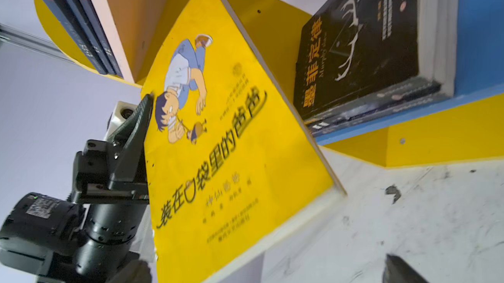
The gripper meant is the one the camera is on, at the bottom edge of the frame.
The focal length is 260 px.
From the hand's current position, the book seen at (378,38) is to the right.
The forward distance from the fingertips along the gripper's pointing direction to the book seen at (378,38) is 17.7 cm.
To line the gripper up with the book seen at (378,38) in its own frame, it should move 10.7 cm right and 4.5 cm up.
